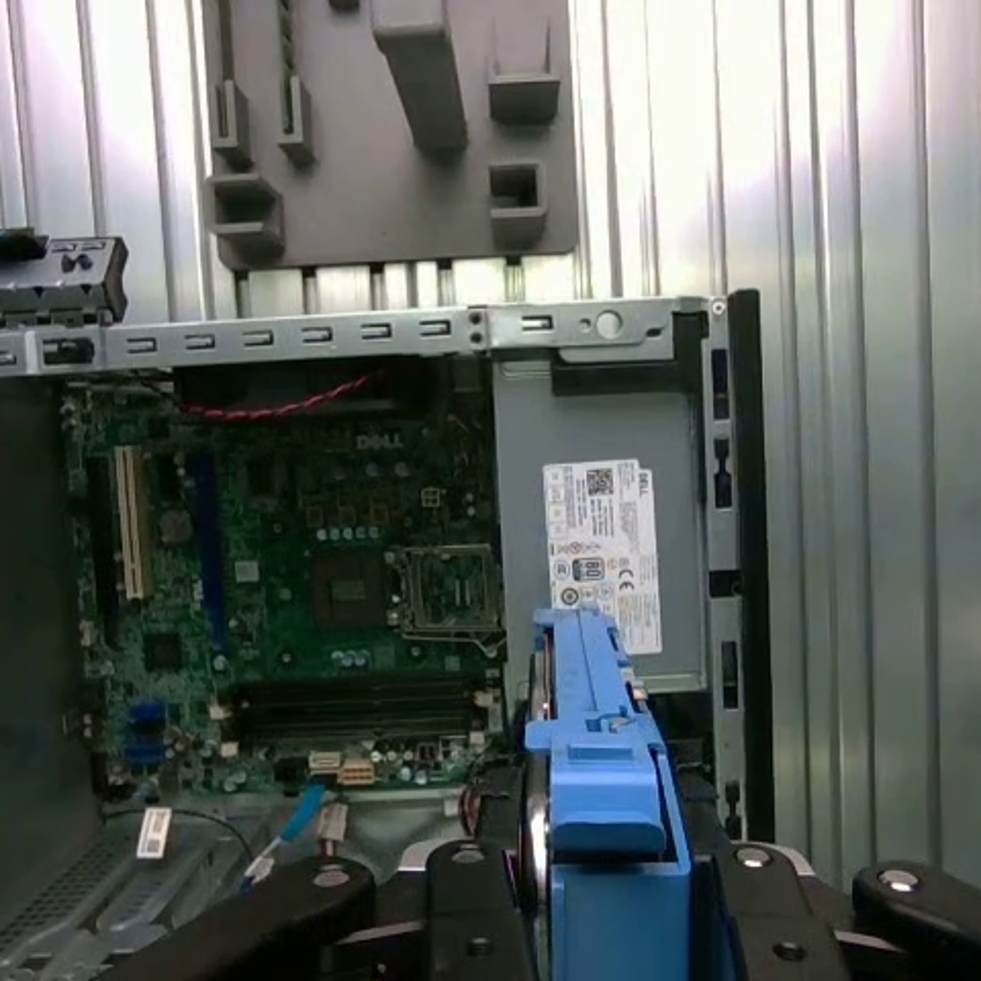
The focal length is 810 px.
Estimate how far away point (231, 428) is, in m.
0.454
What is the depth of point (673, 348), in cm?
30.3
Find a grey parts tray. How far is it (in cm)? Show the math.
Position in the image: (391, 131)
Endpoints: (211, 135), (573, 135)
Apparent span = 573 − 211 = 362 px
Physical span ≈ 19.9 cm
Depth = focal length × physical span ÷ apparent span = 810 × 19.9 ÷ 362 = 44.5 cm
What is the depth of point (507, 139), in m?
0.458
